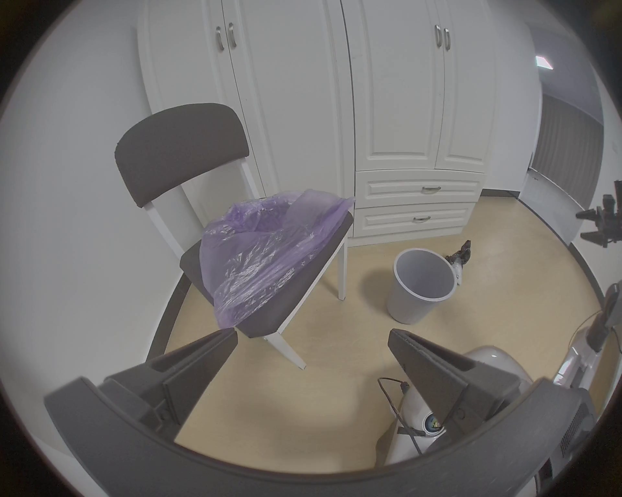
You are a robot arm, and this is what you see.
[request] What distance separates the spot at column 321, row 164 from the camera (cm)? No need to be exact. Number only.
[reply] 64
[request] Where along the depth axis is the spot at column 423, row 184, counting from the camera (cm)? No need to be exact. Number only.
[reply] 69
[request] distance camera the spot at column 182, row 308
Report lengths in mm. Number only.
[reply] 776
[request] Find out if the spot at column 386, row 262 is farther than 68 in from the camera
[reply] no
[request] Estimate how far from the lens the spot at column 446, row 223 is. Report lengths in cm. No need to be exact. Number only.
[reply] 85
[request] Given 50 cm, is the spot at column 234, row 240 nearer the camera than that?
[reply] yes
